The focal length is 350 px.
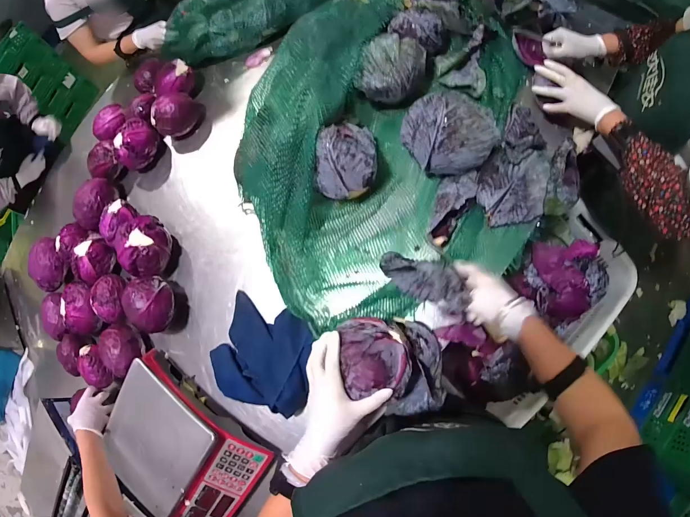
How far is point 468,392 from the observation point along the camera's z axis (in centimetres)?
86.2

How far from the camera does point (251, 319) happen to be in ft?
2.002

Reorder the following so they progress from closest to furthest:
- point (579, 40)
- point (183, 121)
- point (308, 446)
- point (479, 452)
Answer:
point (479, 452) → point (308, 446) → point (579, 40) → point (183, 121)

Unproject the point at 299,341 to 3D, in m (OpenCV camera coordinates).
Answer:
(-0.076, 0.141, 0.574)

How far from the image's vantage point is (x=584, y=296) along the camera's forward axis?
0.790 metres

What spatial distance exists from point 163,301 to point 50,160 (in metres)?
0.919

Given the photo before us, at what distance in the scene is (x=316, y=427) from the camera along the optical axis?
16.24 inches

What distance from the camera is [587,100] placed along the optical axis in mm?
456

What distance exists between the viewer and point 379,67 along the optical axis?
0.553 m

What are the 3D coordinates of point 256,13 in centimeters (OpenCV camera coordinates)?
(-22.4, -60.7, 68.4)

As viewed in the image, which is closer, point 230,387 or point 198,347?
point 230,387

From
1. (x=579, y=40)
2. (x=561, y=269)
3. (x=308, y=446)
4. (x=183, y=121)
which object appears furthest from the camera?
(x=561, y=269)

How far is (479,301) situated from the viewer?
459 millimetres

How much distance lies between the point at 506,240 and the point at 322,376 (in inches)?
14.93

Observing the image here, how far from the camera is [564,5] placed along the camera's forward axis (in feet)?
2.023

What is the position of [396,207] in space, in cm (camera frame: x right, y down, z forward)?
(9.3, -9.0, 60.9)

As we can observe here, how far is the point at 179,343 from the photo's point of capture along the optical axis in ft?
2.137

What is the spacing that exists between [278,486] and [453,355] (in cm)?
71.1

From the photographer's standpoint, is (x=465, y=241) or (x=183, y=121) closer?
(x=465, y=241)

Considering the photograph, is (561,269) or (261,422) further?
(561,269)

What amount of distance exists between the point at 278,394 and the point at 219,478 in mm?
215

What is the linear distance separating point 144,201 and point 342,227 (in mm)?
500

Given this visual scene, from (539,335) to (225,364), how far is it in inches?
20.44
